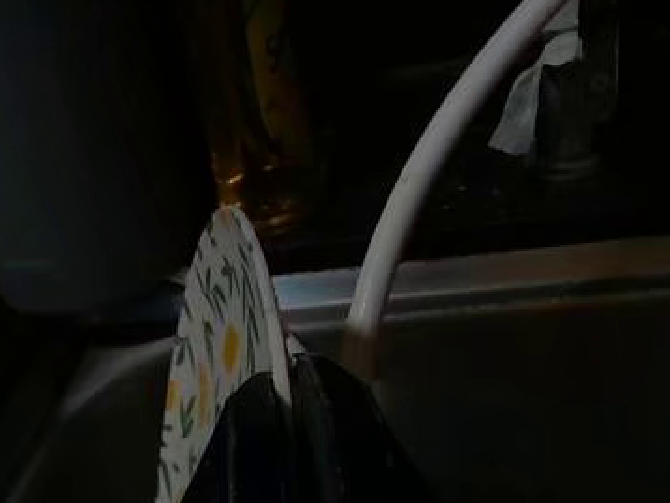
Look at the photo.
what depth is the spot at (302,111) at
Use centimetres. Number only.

38.8

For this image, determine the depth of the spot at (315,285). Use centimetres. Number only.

37.2

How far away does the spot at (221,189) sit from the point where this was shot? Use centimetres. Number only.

38.0

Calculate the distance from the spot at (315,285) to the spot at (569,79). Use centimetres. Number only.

14.5

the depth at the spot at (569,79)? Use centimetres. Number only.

34.1

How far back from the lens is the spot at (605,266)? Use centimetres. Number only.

35.5

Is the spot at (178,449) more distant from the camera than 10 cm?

Yes

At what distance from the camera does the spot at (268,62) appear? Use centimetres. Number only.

36.0

